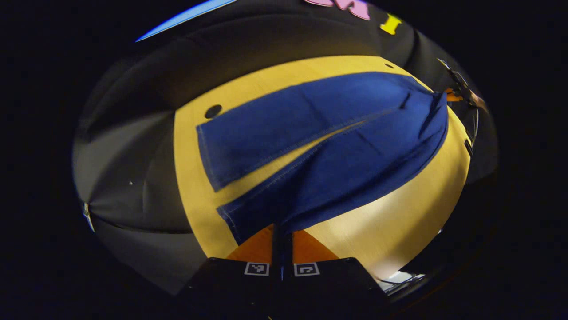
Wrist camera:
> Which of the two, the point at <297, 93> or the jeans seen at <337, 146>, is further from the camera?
point at <297, 93>
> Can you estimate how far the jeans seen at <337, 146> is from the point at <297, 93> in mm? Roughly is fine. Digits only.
195
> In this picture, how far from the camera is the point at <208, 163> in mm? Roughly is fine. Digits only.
269
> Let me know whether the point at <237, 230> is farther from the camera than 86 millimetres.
Yes.
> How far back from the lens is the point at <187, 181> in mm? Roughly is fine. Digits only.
259
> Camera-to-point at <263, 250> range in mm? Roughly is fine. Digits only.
87
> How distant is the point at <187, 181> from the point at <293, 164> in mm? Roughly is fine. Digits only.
233
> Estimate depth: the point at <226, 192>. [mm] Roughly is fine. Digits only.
241
